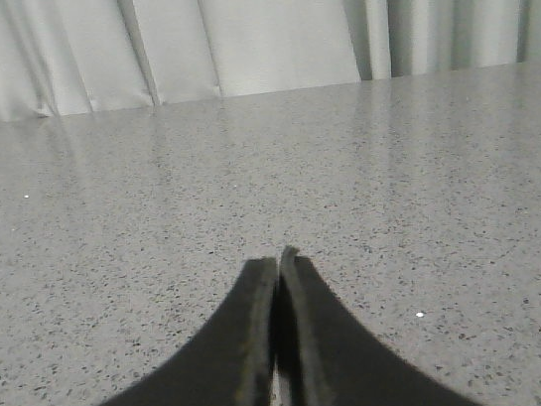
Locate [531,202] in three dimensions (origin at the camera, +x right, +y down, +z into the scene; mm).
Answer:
(169, -1, 315)

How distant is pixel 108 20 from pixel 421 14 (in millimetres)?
414

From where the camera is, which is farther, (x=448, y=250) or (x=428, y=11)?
(x=428, y=11)

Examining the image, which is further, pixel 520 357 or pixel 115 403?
pixel 520 357

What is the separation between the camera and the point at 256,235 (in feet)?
1.044

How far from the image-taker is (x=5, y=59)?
2.163 feet

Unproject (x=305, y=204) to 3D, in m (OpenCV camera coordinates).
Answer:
(0.025, 0.001, 0.349)

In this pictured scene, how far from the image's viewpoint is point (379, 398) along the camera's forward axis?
6.5 cm

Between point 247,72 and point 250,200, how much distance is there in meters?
0.352

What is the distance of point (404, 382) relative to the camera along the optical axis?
6.9cm

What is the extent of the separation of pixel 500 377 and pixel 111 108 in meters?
0.616

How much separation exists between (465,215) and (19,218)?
1.079ft

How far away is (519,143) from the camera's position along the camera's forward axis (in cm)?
40.5

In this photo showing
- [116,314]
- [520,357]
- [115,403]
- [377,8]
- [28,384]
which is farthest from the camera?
[377,8]

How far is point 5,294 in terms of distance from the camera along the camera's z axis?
29.3 cm

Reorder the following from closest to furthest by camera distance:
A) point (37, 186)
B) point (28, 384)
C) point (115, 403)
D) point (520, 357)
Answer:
point (115, 403)
point (520, 357)
point (28, 384)
point (37, 186)

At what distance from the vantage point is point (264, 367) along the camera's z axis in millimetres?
85

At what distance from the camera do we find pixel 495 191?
1.098ft

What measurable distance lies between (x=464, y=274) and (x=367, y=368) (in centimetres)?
20.4

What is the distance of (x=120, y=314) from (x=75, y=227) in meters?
0.124

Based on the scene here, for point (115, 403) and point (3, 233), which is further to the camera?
point (3, 233)

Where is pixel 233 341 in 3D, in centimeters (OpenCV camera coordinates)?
(-0.6, 2.2, 8.0)

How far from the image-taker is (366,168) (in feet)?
1.300
